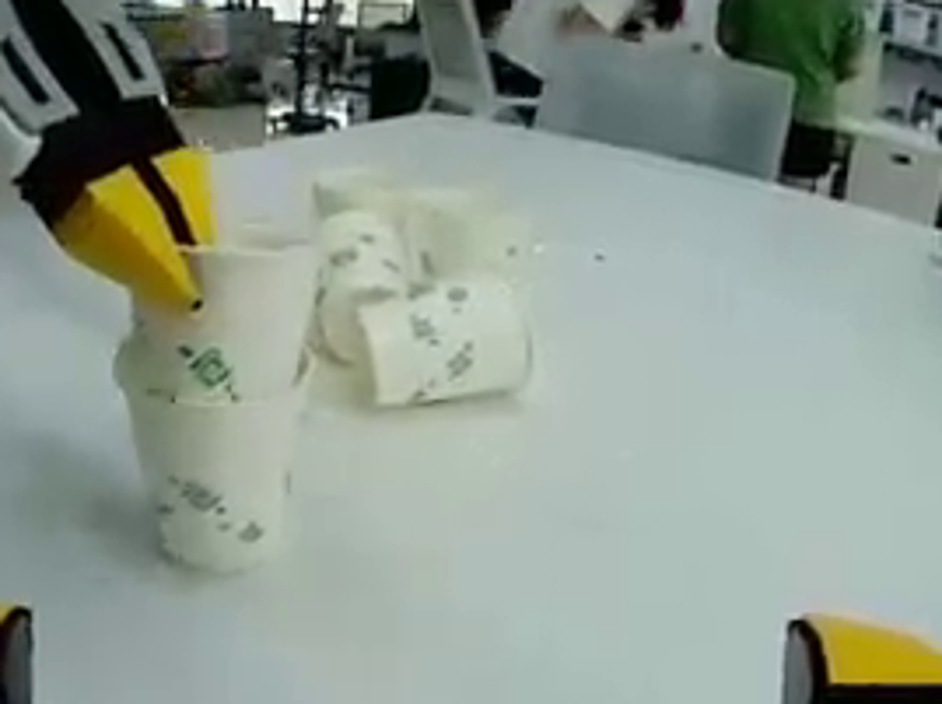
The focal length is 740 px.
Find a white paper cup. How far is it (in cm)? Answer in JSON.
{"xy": [463, 232], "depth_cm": 46.2}
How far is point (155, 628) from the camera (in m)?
0.23
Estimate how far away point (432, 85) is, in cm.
237.1
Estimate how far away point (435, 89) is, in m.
2.37
